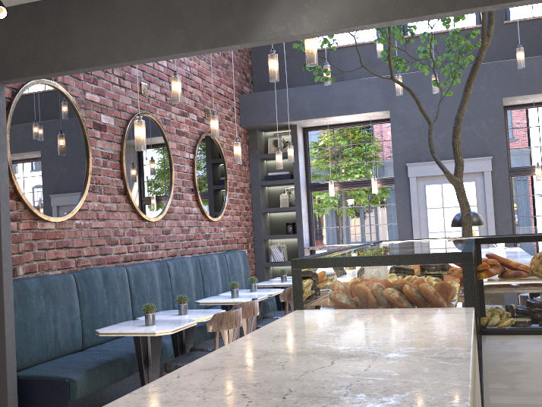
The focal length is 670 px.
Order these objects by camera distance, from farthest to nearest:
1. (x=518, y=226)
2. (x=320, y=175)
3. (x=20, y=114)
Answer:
(x=320, y=175), (x=518, y=226), (x=20, y=114)

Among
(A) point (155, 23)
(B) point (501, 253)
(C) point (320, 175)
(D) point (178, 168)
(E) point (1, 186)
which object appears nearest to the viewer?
(B) point (501, 253)

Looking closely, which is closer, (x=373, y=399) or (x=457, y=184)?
(x=373, y=399)

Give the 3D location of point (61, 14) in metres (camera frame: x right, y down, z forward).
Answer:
(-1.38, -1.24, 4.35)

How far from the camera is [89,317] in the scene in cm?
560

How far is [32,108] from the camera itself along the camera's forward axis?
5314 millimetres

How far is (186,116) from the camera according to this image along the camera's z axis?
8.35 meters

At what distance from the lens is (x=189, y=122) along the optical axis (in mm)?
8416

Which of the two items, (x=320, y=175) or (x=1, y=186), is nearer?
(x=1, y=186)

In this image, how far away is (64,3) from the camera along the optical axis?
14.3 feet

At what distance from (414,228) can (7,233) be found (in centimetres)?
624

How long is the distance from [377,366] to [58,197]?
487 centimetres

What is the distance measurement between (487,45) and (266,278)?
6333 mm

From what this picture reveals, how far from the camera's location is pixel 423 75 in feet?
31.3

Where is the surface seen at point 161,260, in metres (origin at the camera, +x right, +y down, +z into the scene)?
(-1.21, 0.63, 7.40)

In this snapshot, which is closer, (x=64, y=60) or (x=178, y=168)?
(x=64, y=60)

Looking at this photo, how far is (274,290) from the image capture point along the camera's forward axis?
284 inches

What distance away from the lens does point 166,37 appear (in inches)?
162

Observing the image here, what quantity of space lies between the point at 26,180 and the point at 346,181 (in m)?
6.18

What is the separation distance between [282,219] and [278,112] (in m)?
1.78

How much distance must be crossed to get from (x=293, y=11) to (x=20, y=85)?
250 centimetres

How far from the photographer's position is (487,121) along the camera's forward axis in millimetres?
9267

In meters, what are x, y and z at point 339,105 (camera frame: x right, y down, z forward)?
(1.00, -1.42, 9.86)
